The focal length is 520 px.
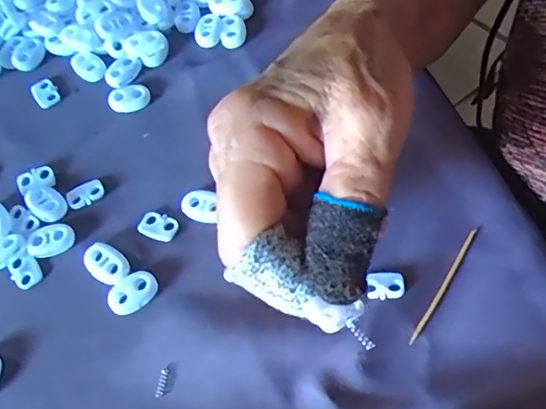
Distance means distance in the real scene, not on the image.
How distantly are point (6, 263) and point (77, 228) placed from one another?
1.37 inches

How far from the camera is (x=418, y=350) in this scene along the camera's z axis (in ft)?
0.705

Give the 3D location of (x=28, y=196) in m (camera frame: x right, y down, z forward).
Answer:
(-0.121, -0.004, 0.256)

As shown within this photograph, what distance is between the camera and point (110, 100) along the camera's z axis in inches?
11.11

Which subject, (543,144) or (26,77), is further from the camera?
(26,77)

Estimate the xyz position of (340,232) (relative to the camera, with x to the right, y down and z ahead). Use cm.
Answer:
(2.0, 0.8, 15.5)

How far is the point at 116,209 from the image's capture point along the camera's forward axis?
0.844 ft

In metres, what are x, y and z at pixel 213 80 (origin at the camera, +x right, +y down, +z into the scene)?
(-0.033, -0.068, 0.286)

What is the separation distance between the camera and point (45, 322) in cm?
23.5

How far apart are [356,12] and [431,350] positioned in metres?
0.138

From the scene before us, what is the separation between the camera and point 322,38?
0.178m

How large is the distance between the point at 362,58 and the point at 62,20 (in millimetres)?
212

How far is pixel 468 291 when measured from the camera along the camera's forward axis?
0.225 metres

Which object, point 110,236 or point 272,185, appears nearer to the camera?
point 272,185

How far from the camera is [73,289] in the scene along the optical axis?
237 mm

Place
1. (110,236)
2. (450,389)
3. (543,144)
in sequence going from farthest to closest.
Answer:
(110,236)
(543,144)
(450,389)

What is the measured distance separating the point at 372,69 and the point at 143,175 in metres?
0.140

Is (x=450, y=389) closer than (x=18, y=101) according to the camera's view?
Yes

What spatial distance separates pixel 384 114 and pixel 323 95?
0.021 metres

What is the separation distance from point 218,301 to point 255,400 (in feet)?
0.145

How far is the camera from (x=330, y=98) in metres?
0.166

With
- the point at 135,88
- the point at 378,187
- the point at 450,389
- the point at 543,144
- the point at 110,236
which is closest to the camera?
the point at 378,187

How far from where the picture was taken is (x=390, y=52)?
17.6 centimetres
